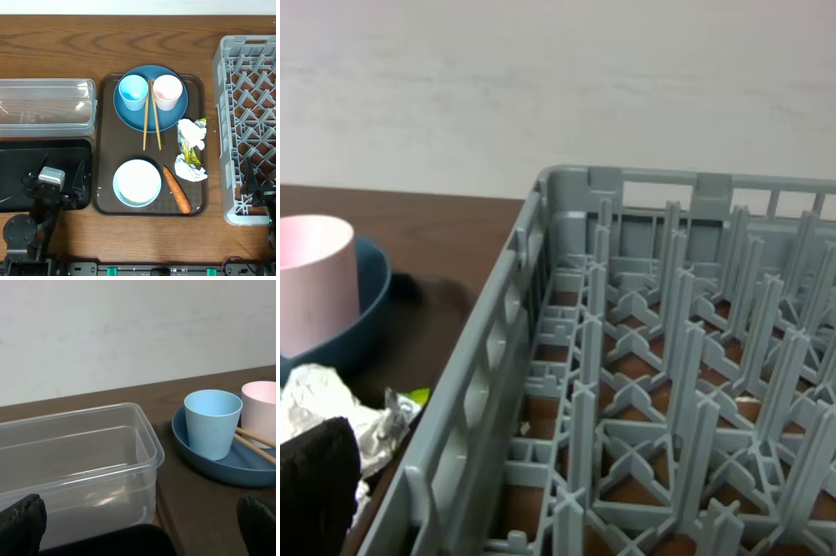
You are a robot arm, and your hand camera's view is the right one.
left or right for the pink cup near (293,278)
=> left
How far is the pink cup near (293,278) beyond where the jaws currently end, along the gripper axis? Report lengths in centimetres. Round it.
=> 20
